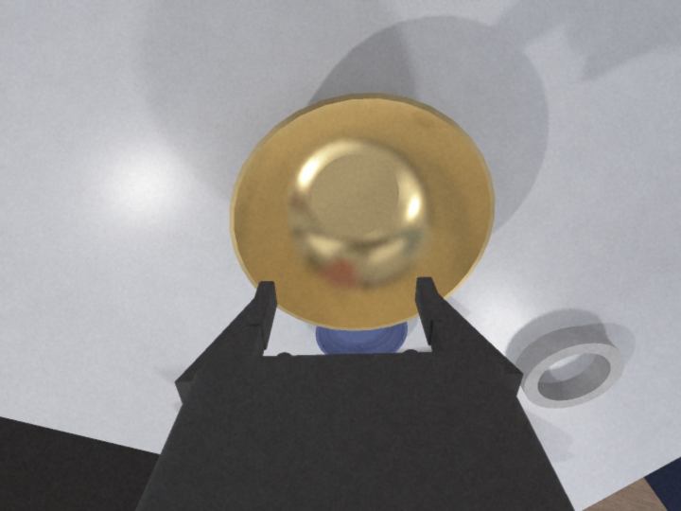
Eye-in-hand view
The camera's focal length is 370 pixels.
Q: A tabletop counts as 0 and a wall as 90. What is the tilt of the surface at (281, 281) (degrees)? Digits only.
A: 68
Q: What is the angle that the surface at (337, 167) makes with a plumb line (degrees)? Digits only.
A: 90
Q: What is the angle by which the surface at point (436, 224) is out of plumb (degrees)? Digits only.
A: 41
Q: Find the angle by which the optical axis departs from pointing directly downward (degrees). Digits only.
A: 33
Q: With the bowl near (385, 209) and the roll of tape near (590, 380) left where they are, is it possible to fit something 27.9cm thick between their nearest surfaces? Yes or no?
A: No
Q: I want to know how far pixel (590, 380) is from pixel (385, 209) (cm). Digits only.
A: 32.4
